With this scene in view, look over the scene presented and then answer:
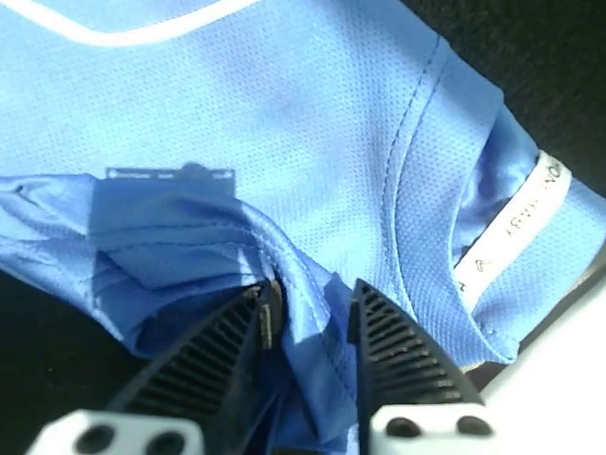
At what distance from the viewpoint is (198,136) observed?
129mm

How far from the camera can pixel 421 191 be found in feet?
0.432

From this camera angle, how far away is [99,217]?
0.129m

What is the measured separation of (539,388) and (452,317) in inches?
2.33

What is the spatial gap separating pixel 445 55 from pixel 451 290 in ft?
0.237

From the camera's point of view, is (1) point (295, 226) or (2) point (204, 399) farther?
(1) point (295, 226)

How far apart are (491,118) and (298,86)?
2.28 inches

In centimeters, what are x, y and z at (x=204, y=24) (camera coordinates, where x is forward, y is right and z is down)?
(12.3, -2.7, -5.6)

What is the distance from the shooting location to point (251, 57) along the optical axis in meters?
0.124

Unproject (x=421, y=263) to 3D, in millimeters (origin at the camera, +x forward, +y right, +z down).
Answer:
(137, 39, 13)

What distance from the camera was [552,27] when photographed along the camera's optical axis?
0.436 feet

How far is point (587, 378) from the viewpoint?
6.43 inches

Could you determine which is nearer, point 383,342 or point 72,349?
point 383,342

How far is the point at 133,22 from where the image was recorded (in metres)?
0.120

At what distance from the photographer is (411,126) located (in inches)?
5.00

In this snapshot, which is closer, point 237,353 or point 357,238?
point 237,353

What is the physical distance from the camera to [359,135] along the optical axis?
0.431ft

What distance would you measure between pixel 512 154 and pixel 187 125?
97 mm

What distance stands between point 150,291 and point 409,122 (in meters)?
0.095

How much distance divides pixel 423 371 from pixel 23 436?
0.166 metres

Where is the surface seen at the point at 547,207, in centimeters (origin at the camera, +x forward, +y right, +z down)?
(13.1, 7.6, -0.4)
